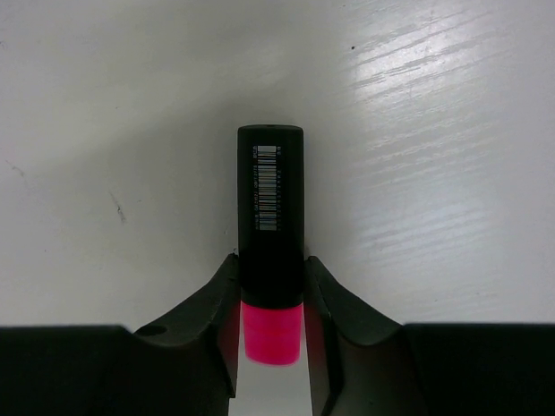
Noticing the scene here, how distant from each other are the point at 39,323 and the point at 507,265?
0.228 metres

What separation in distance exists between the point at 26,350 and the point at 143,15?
0.125 m

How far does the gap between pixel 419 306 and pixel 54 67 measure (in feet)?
0.594

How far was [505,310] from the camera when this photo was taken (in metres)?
0.157

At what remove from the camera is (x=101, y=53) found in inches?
5.10

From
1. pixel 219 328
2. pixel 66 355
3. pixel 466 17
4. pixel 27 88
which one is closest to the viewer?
pixel 66 355

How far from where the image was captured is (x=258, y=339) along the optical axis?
151 mm

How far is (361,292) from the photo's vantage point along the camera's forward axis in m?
0.160

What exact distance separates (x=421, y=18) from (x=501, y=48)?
0.030m

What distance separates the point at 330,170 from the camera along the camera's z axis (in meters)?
0.139

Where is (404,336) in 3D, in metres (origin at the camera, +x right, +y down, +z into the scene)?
(0.014, 0.014, 0.039)

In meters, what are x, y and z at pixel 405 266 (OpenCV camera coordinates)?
(0.056, 0.025, 0.153)

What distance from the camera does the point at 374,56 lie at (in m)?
0.123

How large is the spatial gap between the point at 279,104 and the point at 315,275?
0.209 feet

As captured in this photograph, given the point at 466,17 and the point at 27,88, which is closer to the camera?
the point at 466,17

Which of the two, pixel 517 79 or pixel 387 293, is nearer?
pixel 517 79

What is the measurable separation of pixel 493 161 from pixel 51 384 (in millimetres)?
149

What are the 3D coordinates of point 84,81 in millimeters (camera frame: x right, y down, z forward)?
(-74, -48, 134)

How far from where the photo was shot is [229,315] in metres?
0.091

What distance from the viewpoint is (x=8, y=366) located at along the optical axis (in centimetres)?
3.1

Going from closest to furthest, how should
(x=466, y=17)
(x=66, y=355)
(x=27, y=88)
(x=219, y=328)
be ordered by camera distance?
1. (x=66, y=355)
2. (x=219, y=328)
3. (x=466, y=17)
4. (x=27, y=88)

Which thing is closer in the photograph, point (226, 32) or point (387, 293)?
point (226, 32)

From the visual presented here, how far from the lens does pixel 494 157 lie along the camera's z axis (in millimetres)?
132
